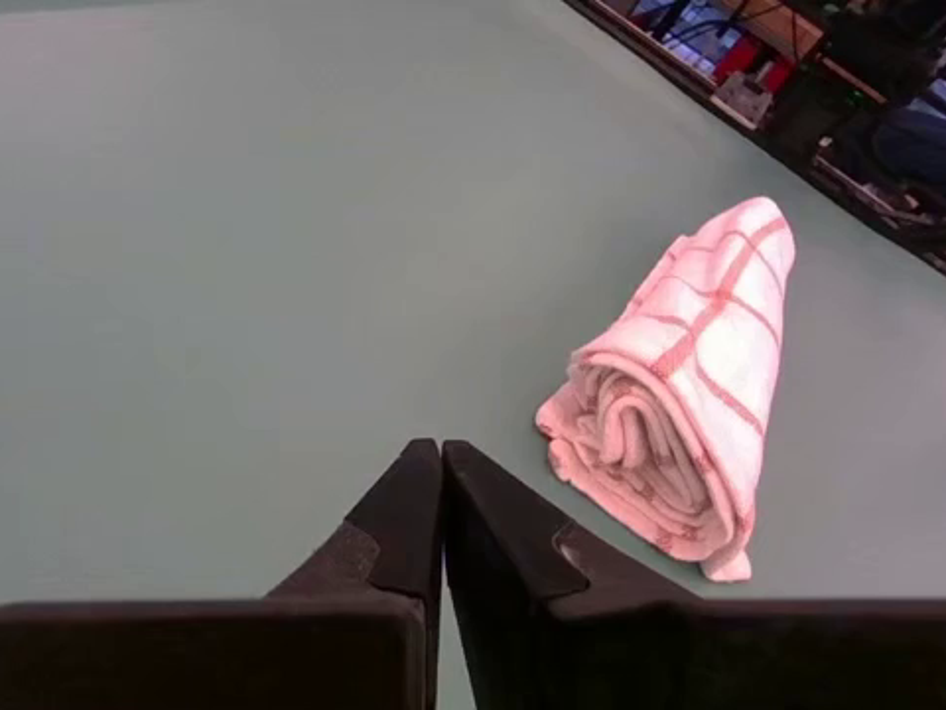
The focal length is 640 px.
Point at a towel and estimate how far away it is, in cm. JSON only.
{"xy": [690, 385], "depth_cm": 22.6}
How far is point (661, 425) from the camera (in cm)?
22.7
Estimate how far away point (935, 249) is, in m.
0.59
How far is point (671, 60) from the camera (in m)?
0.65
